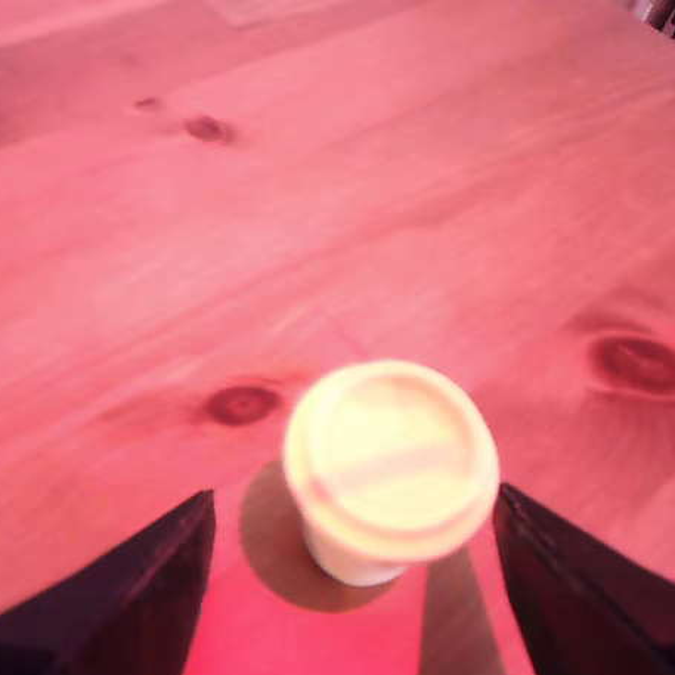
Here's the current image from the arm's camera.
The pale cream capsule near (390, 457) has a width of 34 mm.
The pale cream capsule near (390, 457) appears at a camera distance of 108 mm.
